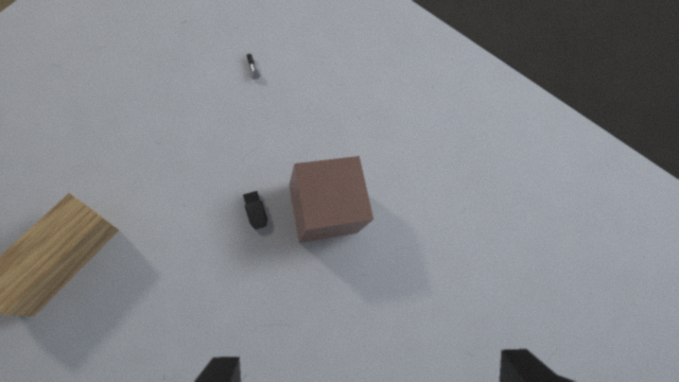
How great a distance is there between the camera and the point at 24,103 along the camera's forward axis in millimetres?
358

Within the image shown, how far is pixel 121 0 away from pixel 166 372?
1.179 feet

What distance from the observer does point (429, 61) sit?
46.2 cm

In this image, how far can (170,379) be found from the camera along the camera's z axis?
1.035ft

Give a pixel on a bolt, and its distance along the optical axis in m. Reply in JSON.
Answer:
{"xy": [253, 67], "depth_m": 0.406}

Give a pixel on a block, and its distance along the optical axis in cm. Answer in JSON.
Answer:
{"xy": [50, 256], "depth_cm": 28.9}

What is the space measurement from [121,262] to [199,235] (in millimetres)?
65

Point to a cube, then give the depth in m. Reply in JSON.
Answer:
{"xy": [329, 198], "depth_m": 0.327}

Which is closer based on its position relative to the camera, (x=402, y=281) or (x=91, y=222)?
(x=91, y=222)

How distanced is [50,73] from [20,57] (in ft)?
0.099

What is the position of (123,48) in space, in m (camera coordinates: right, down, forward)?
(-0.211, -0.140, 0.392)

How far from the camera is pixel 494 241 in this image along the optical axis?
409mm

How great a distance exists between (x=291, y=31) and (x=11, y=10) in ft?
0.871

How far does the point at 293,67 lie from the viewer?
1.390 feet

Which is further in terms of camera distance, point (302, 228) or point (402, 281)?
point (402, 281)

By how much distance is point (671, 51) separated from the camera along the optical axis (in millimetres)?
590

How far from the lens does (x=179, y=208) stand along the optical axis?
0.357 metres

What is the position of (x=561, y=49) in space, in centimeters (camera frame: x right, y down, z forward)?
(37.6, -23.9, 67.8)

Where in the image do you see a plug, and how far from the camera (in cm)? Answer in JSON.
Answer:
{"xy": [255, 210], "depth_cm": 36.2}

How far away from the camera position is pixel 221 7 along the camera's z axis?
42.8cm

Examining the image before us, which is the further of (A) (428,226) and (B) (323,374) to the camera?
(A) (428,226)
